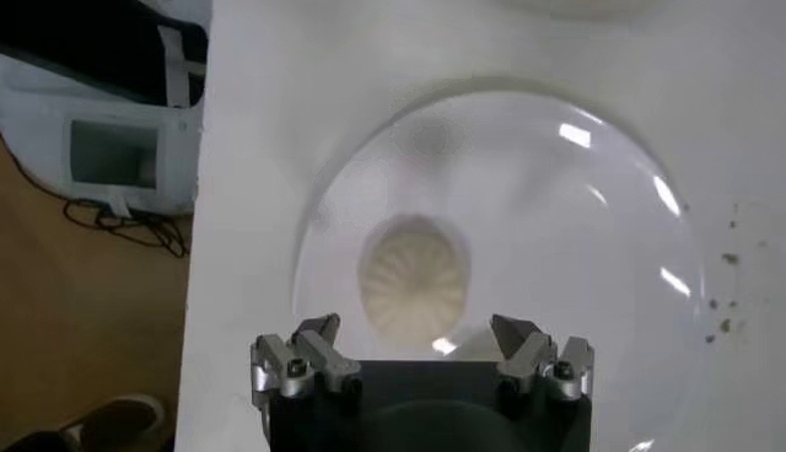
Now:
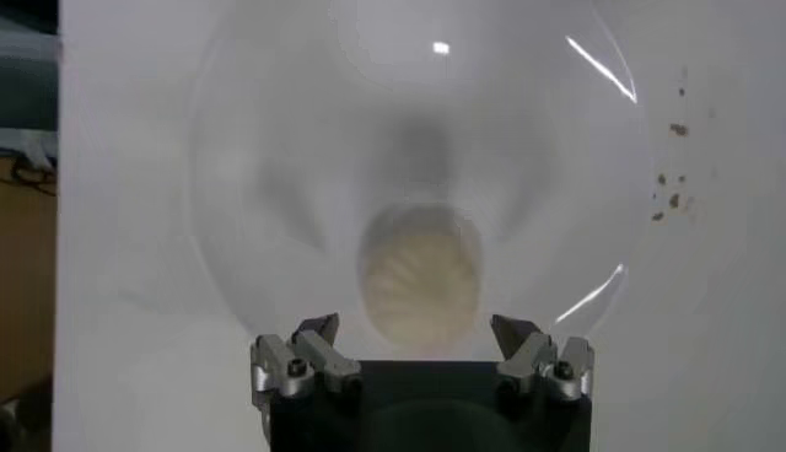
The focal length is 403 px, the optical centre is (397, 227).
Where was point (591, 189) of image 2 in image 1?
[645, 314]
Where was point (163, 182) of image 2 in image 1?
[272, 295]
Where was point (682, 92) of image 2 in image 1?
[732, 225]
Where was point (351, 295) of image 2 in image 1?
hidden
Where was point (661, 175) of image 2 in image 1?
[712, 300]
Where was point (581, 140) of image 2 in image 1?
[638, 270]
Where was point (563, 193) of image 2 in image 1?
[619, 316]
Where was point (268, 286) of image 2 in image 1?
hidden
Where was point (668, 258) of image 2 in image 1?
[718, 378]
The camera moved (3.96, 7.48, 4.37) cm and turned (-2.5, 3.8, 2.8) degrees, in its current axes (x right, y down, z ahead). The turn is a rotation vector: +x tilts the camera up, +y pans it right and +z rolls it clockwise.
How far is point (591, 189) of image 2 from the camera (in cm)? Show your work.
Same point in image 1: (645, 314)
Lens distortion: small
With the camera's turn undone = (645, 314) rotated by (2.5, -3.8, -2.8) degrees = (611, 282)
Disparity in y = 282 - 189 = 93 px
Pixels from centre = 282 - 227 = 55 px
Depth = (focal length * move down - pixels from centre * move ahead) / disparity = (403 * 7.48 - 55 * 4.37) / 93 = (3014.44 - 240.35) / 93 = 2774.09 / 93 = 29.8 cm
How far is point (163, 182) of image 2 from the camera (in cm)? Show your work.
Same point in image 1: (272, 295)
Lens distortion: small
With the camera's turn undone = (272, 295) rotated by (2.5, -3.8, -2.8) degrees = (246, 285)
Disparity in y = 285 - 182 = 103 px
Pixels from centre = 285 - 227 = 58 px
Depth = (focal length * move down - pixels from centre * move ahead) / disparity = (403 * 7.48 - 58 * 4.37) / 103 = (3014.44 - 253.46) / 103 = 2760.98 / 103 = 26.8 cm
